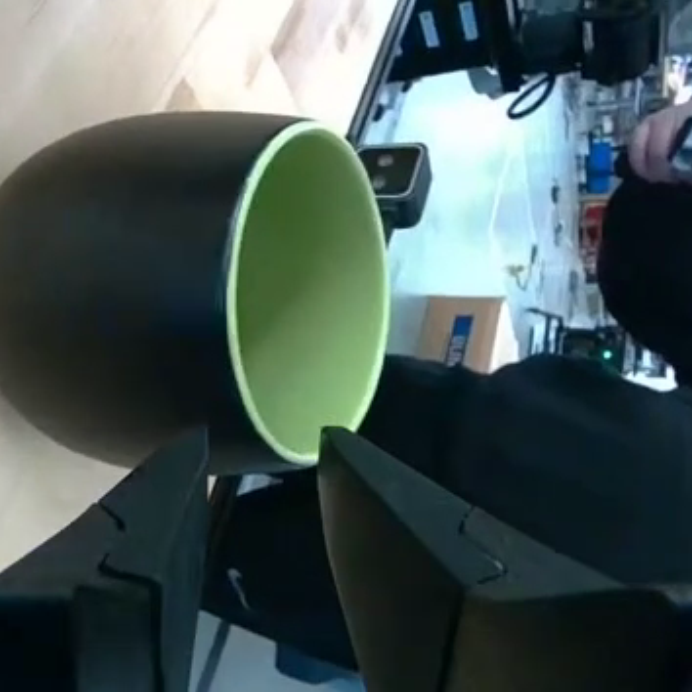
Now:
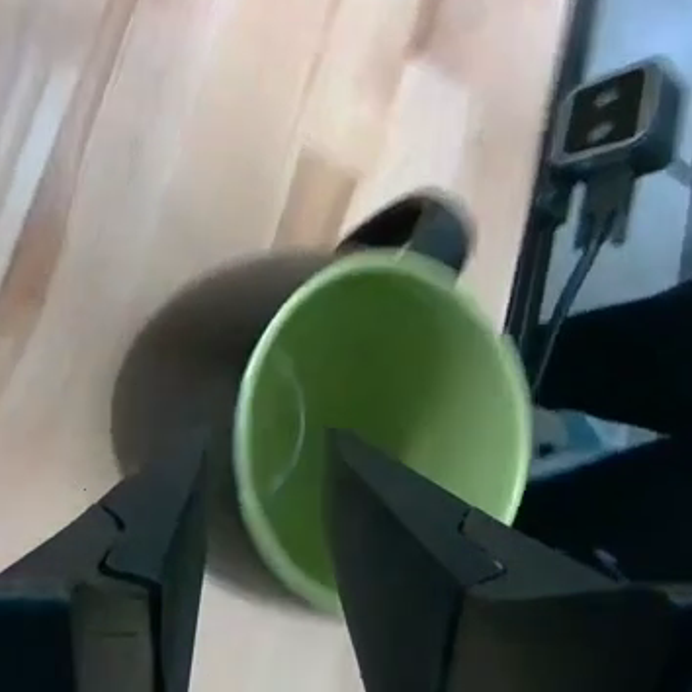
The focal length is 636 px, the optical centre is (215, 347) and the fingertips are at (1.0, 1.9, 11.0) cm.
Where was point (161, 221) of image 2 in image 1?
[49, 74]
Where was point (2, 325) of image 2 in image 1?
out of view
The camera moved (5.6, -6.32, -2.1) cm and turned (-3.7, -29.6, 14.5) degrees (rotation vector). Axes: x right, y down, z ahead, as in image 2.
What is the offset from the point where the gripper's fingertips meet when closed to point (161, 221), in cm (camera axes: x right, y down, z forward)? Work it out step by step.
Same point in image 1: (49, 74)
Lens distortion: small
Without the rotation = (49, 74) rotated by (3.7, 29.6, -14.5) degrees = (312, 40)
Disparity in y = 40 - 221 = -181 px
Pixels from centre = 40 - 347 = -307 px
Depth = (focal length * move down - pixels from centre * move ahead) / disparity = (636 * (-6.32) - (-307) * (-2.1)) / (-181) = (-4019.52 - 644.7) / (-181) = -4664.22 / (-181) = 25.8 cm
Right of the camera = (x - centre x) * depth / focal length = (161 - 215) * 25.8 / 636 = -2.2 cm
Down from the camera = (y - centre y) * depth / focal length = (221 - 347) * 25.8 / 636 = -5.1 cm
Offset = (right, down, depth) - fingertips = (-2.2, -5.1, 25.8) - (1.0, 1.9, 11.0) = (-3.2, -7.0, 14.8) cm
Would the fingertips close on that exact spot? no
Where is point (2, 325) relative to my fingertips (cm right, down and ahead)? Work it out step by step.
Same point in image 1: out of view, so can't triangulate
Estimated depth: about 22.3 cm
Right of the camera = (x - centre x) * depth / focal length = (2 - 215) * 22.3 / 636 = -7.5 cm
Down from the camera = (y - centre y) * depth / focal length = (325 - 347) * 22.3 / 636 = -0.8 cm
Offset = (right, down, depth) - fingertips = (-7.5, -0.8, 22.3) - (1.0, 1.9, 11.0) = (-8.5, -2.7, 11.3) cm
Would the fingertips close on that exact spot? no
